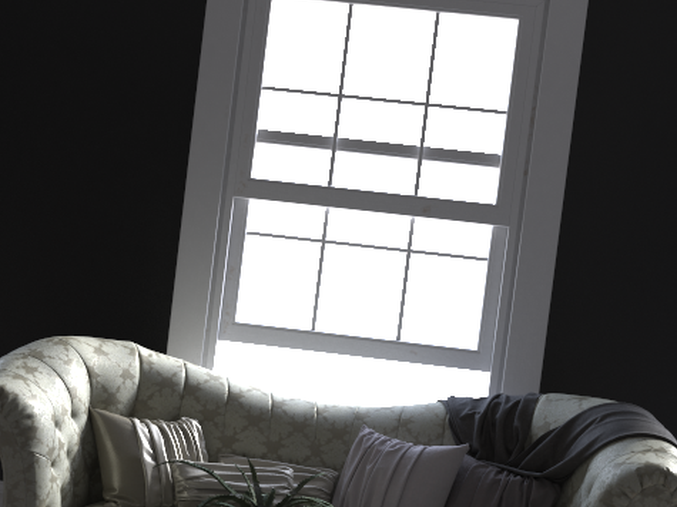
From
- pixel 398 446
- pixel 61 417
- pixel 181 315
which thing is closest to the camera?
pixel 61 417

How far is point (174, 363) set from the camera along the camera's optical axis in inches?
227

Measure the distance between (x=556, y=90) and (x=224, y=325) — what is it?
1982 mm

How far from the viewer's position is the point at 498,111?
249 inches

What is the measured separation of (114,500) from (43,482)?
0.45 m

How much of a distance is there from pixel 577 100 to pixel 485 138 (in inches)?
19.9

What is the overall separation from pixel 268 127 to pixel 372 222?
0.70 meters

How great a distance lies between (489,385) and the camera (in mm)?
6208

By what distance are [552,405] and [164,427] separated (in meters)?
1.68

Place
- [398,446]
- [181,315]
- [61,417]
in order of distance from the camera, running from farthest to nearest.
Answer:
[181,315] > [398,446] > [61,417]

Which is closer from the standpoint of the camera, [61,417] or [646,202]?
[61,417]

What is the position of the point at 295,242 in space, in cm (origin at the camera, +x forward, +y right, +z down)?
(637, -22, -5)

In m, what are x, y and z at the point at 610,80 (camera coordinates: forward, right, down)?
(6.40, 1.33, -0.84)

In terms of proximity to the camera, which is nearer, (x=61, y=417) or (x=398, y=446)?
(x=61, y=417)

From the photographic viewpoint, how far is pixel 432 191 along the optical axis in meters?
6.31

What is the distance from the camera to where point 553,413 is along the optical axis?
5.44 metres

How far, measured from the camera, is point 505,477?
5251 millimetres

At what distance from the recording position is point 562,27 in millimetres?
6288

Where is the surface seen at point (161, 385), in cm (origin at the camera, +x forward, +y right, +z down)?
(563, -80, 59)

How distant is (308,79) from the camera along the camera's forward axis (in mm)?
6367

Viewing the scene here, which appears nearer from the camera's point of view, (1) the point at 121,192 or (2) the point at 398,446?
(2) the point at 398,446

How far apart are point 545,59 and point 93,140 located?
2.28 m

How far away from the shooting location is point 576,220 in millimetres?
6360
